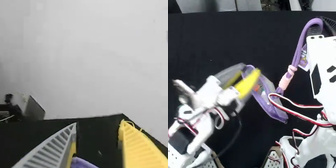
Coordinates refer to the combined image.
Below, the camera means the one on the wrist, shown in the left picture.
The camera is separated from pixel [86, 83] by 1016 millimeters.
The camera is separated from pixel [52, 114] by 1280 millimeters.
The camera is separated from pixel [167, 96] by 664 millimeters.
